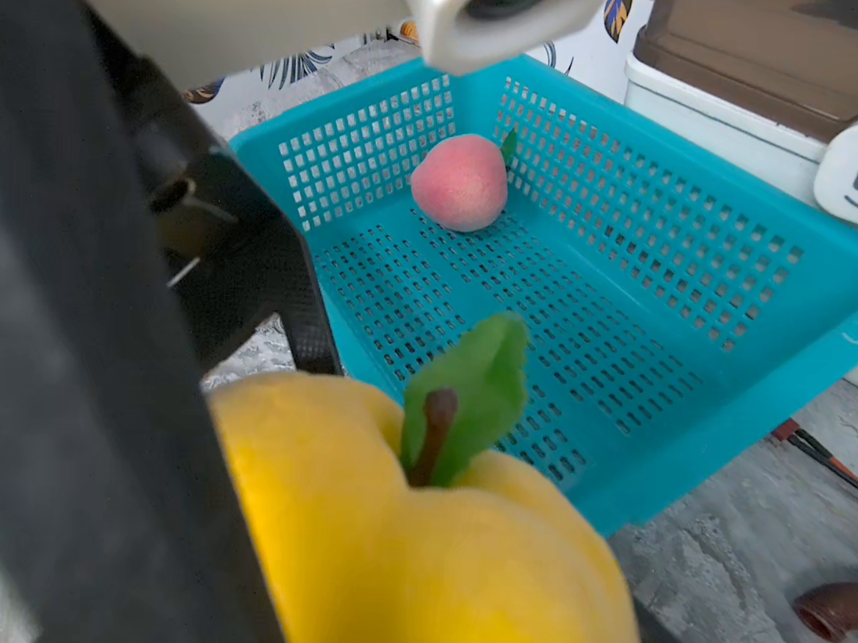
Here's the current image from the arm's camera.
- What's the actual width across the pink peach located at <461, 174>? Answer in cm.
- The real-world width of the pink peach located at <461, 174> is close to 7.7 cm.
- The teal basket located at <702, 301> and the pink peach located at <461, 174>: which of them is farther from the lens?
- Given the teal basket located at <702, 301> and the pink peach located at <461, 174>, the farther one from the lens is the pink peach.
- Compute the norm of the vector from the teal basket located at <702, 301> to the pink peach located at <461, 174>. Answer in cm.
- A string stretched from the teal basket located at <702, 301> to the pink peach located at <461, 174> would measure 18.6 cm.
